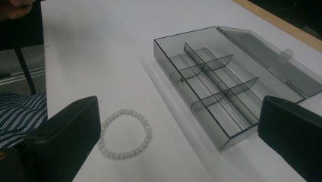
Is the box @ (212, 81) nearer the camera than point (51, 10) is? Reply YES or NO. YES
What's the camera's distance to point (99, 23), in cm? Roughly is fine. It's 37 cm away.
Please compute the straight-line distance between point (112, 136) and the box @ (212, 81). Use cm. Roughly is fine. It's about 17 cm.
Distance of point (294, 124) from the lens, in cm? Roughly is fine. It's roughly 7 cm from the lens.
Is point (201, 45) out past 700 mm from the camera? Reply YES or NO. NO
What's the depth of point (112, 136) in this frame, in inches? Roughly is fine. Somewhere near 8 in.
